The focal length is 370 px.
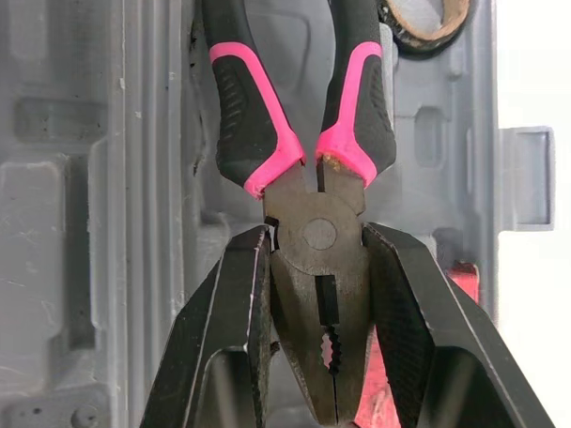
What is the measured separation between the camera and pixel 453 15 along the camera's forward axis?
5.48 inches

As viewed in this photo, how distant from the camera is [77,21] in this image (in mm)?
103

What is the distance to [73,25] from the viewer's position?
0.103 meters

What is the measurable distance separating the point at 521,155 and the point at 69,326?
167 millimetres

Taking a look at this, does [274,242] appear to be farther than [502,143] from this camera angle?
No

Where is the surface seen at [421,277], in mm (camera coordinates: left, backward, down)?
(-25, -69, 12)

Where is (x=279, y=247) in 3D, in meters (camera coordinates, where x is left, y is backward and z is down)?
(0.002, -0.088, 0.008)

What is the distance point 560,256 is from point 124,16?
0.203 metres

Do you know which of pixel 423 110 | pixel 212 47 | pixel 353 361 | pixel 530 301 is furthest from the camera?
pixel 530 301

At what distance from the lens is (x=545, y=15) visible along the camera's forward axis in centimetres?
16.6

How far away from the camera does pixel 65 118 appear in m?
0.103

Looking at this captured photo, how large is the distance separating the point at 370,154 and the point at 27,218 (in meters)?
0.093

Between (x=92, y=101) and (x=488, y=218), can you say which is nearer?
(x=92, y=101)

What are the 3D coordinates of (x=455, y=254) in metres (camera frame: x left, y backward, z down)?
(-0.067, -0.144, 0.016)

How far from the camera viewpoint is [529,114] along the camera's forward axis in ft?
0.545

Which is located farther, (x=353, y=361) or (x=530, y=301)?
(x=530, y=301)

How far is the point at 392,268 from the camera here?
7.5cm

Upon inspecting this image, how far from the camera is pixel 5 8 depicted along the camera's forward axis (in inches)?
3.87

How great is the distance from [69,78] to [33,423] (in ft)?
0.324

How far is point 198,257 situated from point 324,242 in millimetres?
39

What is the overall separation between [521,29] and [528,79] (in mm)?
22

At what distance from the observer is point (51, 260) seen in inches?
3.89

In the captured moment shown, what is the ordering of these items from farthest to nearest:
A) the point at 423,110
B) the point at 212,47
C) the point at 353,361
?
the point at 423,110 > the point at 212,47 > the point at 353,361
